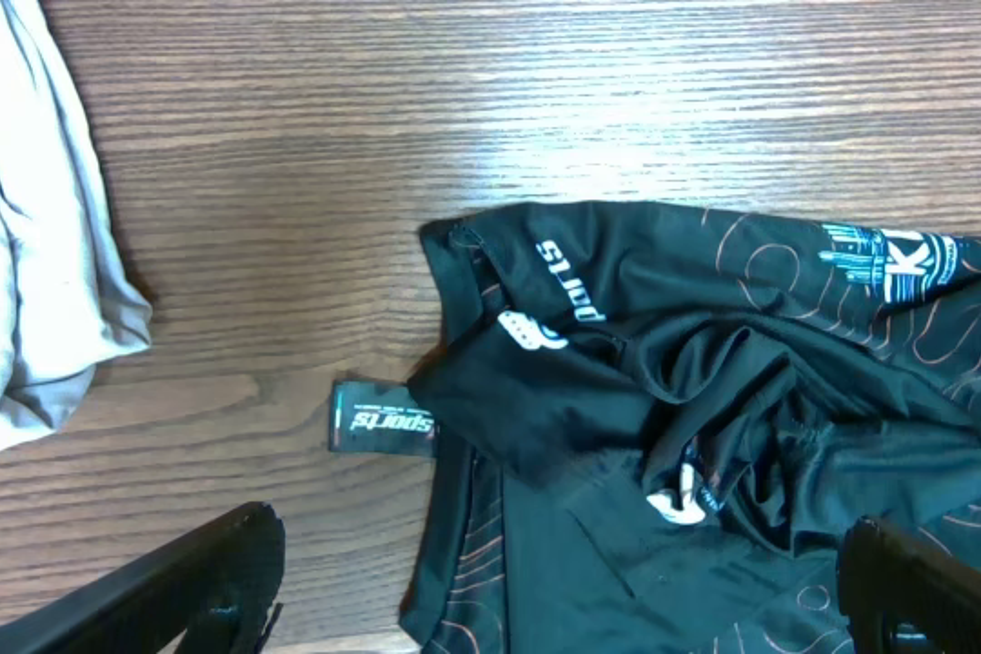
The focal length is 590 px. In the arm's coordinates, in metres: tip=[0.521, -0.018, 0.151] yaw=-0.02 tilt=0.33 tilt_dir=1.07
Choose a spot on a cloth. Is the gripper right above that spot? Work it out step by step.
Cloth: at (64, 309)
Going straight down, the gripper lands at: (505, 355)
Offset right in the picture ≈ -0.142 m
Offset up in the picture ≈ 0.023 m
Picture right, in the arm's axes = (cos(yaw), sin(yaw)) = (cos(-0.02), sin(-0.02)) = (1.000, -0.020)
Picture up, in the arm's axes = (-sin(yaw), cos(yaw)) = (0.020, 1.000)
Move = offset right × picture right + offset up × picture up = -0.142 × (1.000, -0.020) + 0.023 × (0.020, 1.000) = (-0.142, 0.026) m
New position = tip + move = (0.521, -0.018) + (-0.142, 0.026) = (0.379, 0.008) m
Distance to move = √((-0.142)² + 0.026²) = 0.144 m
Lined up (within 0.02 m)? 0.144 ≥ 0.02, so no
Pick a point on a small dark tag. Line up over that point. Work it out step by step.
Small dark tag: at (384, 426)
Going straight down, the gripper lands at: (505, 355)
Offset right in the picture ≈ -0.049 m
Offset up in the picture ≈ -0.031 m
Picture right, in the arm's axes = (cos(yaw), sin(yaw)) = (cos(-0.02), sin(-0.02)) = (1.000, -0.020)
Picture up, in the arm's axes = (-sin(yaw), cos(yaw)) = (0.020, 1.000)
Move = offset right × picture right + offset up × picture up = -0.049 × (1.000, -0.020) + (-0.031) × (0.020, 1.000) = (-0.050, -0.030) m
New position = tip + move = (0.521, -0.018) + (-0.050, -0.030) = (0.471, -0.048) m
Distance to move = √((-0.050)² + (-0.030)²) = 0.058 m
Lined up before the move (within 0.02 m)? 0.058 ≥ 0.02, so no
